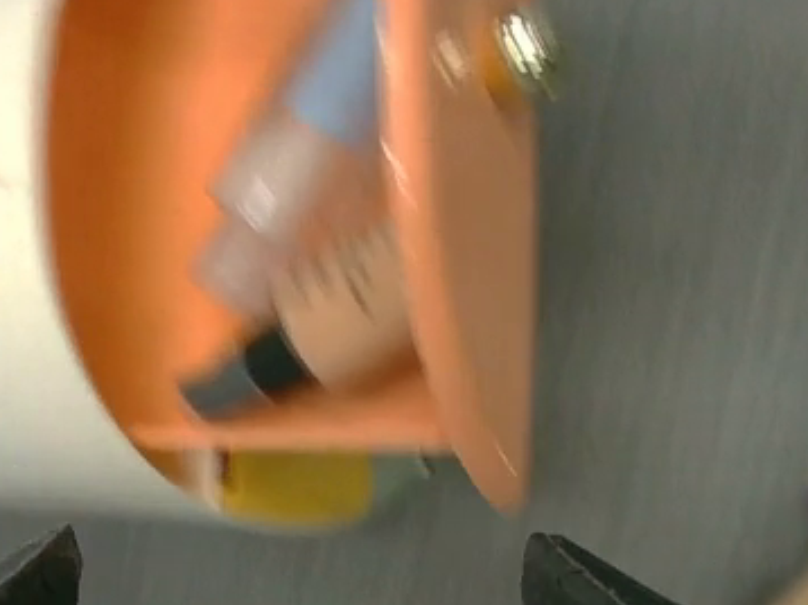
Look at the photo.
[request] Rotate the picture 90 degrees anticlockwise: which edge, top or bottom, is the black strip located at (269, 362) now closer to?
[1] bottom
[2] top
[reply] 1
[request] In top-left-origin pixel coordinates, would checking whether the y of the bottle located at (305, 161) is below the y of the black strip numerically return true?
[1] no
[2] yes
[reply] 2
[request] To put the black strip at the image centre by turning the camera, should the camera turn right or left?
[1] left
[2] right
[reply] 1
[request] Would a line sliding down from the top of the photo reach the bottle located at (305, 161) before the black strip?
[1] no
[2] yes
[reply] 2
